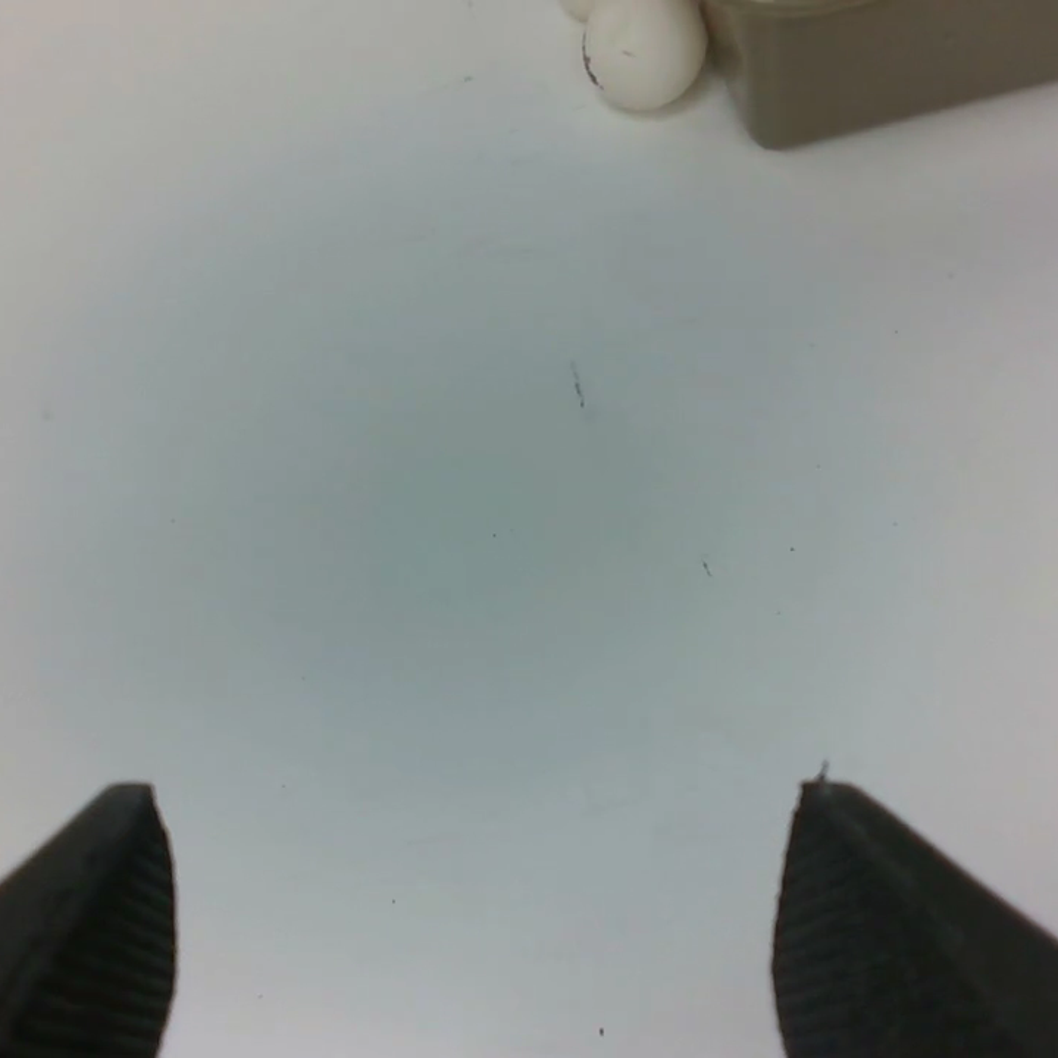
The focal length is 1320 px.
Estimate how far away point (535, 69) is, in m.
0.459
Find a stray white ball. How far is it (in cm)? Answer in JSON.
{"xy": [645, 52], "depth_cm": 41.4}
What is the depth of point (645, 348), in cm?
39.9
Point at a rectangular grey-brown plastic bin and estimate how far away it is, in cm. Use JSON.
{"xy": [911, 74], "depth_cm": 39.5}
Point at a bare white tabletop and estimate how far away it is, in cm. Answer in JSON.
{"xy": [410, 485], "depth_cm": 38.5}
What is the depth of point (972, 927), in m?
0.089
